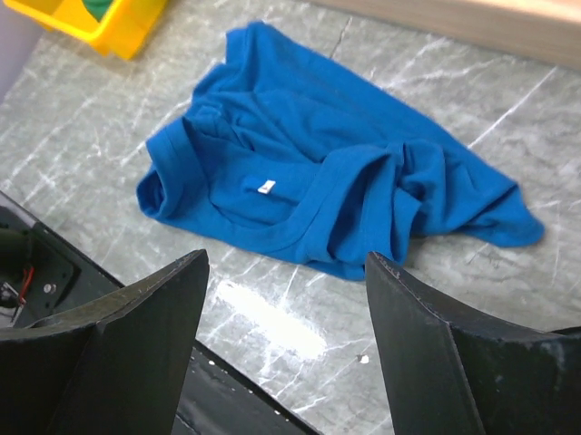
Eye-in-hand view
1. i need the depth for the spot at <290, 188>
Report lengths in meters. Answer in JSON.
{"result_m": 0.334}
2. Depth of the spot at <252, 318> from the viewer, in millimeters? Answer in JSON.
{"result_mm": 349}
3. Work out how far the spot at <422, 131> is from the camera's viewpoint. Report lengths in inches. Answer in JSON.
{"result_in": 13.2}
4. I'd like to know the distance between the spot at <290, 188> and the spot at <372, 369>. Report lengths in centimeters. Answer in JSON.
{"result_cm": 17.5}
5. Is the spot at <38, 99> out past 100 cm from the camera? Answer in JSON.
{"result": false}
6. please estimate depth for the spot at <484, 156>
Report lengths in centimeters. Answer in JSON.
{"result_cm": 31.7}
